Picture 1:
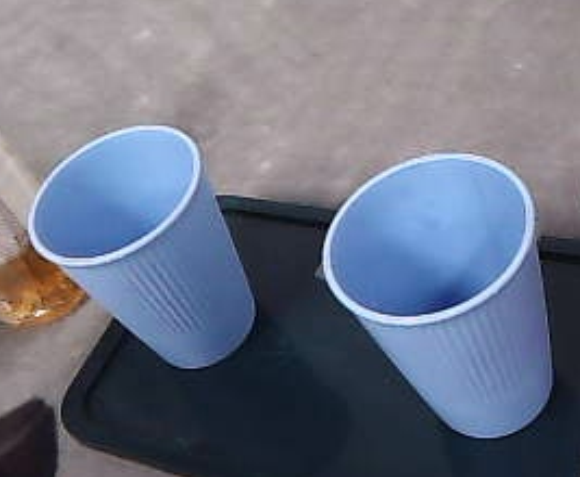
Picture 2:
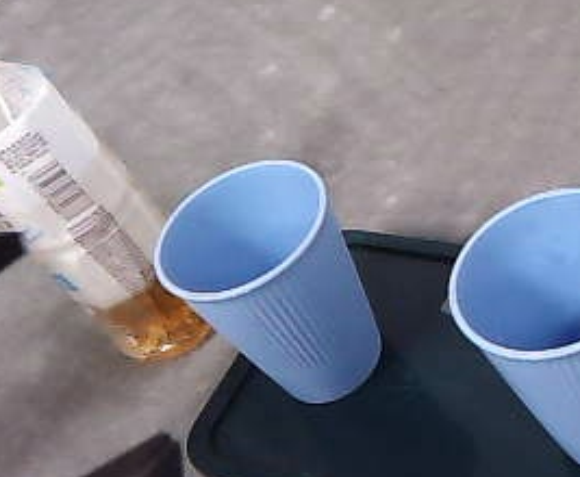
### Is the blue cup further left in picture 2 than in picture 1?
no

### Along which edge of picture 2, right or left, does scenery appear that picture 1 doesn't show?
left

